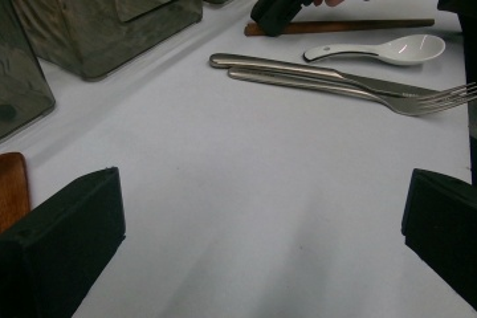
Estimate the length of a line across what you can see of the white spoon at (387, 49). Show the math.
True span ≈ 12.5 cm
Opposite edges: (309, 49), (443, 49)
Span in pixels = 443 - 309 = 134 px
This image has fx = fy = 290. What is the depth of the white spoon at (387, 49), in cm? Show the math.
Distance from the camera = focal length · true span / span in pixels = 290 · 12.5 / 134 = 27.1 cm
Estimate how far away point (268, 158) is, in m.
0.184
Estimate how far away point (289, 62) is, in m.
0.251
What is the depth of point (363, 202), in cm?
16.9
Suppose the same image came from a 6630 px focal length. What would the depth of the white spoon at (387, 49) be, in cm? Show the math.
Distance from the camera = focal length · true span / span in pixels = 6630 · 12.5 / 134 = 618.5 cm
